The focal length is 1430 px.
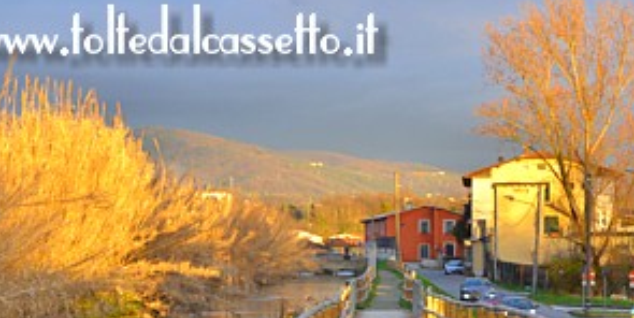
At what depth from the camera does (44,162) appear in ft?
123

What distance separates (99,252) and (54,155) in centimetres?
309

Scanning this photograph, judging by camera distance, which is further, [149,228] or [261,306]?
[261,306]

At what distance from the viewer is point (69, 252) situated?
36.5 meters

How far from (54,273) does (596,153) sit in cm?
3646

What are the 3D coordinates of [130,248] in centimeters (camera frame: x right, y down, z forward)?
(-562, 268, 4259)

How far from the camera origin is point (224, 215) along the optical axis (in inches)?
2781

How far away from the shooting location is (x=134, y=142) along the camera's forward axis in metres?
48.3

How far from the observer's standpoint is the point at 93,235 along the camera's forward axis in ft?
124

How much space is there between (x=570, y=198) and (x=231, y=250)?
55.3ft

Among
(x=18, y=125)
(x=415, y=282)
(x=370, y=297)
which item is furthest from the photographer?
(x=370, y=297)

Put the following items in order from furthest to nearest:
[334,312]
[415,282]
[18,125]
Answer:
[415,282], [18,125], [334,312]

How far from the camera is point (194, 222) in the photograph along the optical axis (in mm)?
51758

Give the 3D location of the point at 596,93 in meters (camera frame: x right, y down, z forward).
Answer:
(11.96, -2.79, 62.87)

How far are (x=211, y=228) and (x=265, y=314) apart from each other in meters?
4.32

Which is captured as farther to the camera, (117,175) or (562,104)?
(562,104)

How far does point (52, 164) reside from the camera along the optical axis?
38.6 m

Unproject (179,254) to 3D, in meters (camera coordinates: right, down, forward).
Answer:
(-4.99, 3.47, 51.59)

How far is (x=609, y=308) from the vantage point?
62285 mm

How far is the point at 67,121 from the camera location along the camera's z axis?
137 ft

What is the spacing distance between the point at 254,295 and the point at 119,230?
3695 centimetres

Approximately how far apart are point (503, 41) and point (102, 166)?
2582 cm

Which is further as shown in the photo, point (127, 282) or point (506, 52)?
point (506, 52)
